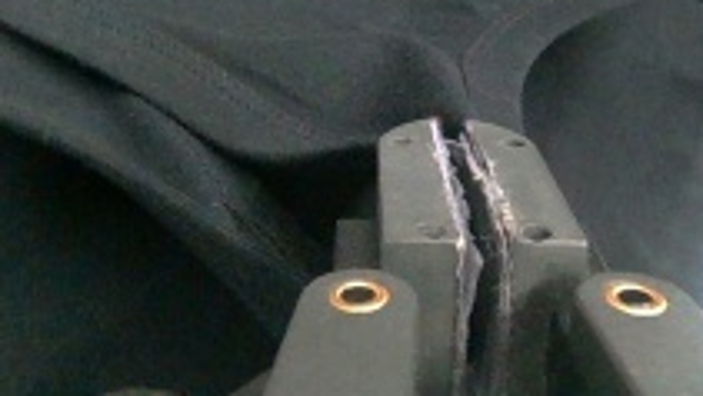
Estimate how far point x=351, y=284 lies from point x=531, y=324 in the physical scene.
2.3 cm
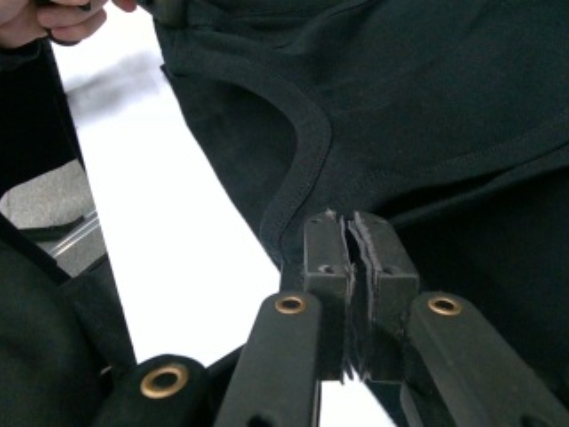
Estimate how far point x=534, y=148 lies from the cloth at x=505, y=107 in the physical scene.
3.1 cm
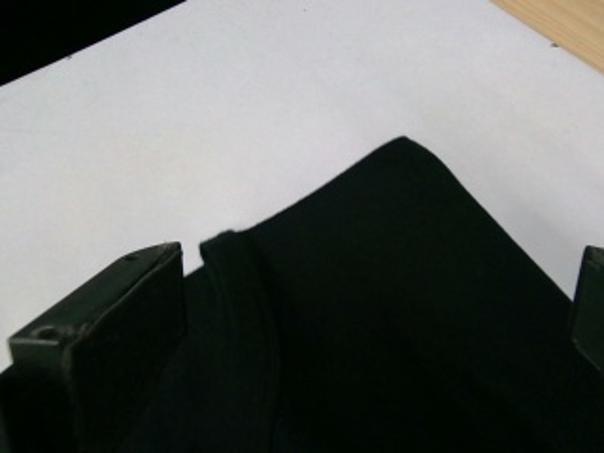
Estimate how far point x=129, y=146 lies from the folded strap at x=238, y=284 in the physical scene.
12.1 cm
